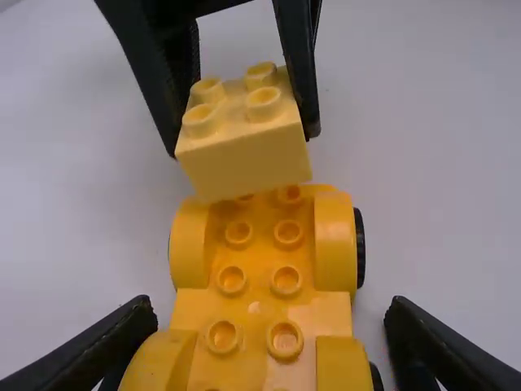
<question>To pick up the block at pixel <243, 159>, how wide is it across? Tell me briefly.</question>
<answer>Close to 32 millimetres.</answer>
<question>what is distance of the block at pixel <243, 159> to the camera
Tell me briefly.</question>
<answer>82 millimetres from the camera.</answer>
